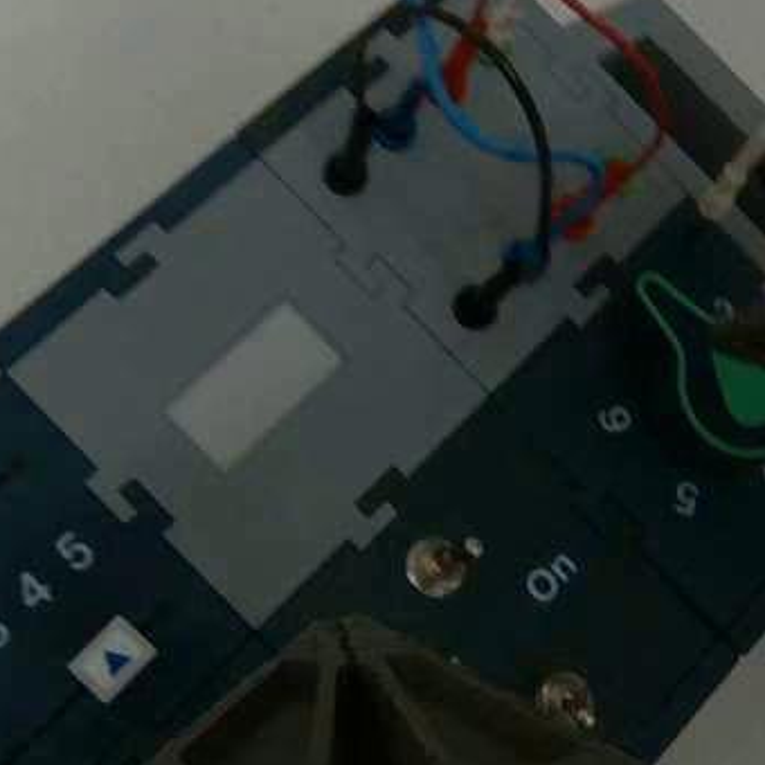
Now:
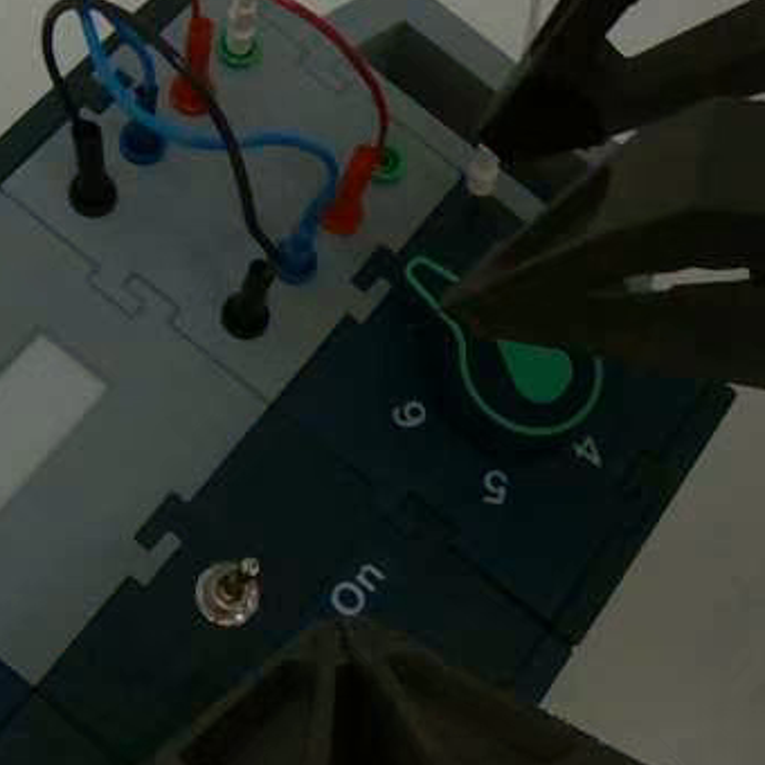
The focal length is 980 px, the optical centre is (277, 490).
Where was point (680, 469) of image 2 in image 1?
out of view
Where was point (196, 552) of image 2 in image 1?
[410, 524]
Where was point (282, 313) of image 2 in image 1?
[509, 309]
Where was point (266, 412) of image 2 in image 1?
[485, 401]
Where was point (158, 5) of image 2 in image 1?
out of view
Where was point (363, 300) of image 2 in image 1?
[583, 305]
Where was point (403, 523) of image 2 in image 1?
[599, 520]
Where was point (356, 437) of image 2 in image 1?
[564, 435]
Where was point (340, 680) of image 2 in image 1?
on the gripper
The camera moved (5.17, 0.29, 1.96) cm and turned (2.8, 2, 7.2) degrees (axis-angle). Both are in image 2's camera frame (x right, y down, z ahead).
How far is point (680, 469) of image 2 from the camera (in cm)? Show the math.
Match in image 1: out of view, so can't triangulate
Depth by eye ≈ 29.2 cm
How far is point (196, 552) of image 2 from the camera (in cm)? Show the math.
Match in image 1: (410, 524)
Lens distortion: small
Corrected for the turn = (410, 524) rotated by (-2.8, -2, -7.2) degrees = (382, 557)
Shift in x = 382 - 196 = 186 px
Pixels from centre = 382 - 277 = 105 px
Depth = (focal length · move right - pixels from centre · move ahead) / shift = (980 · 5.17 - 105 · 1.96) / 186 = (5066.6 - 205.8) / 186 = 4860.8 / 186 = 26.1 cm
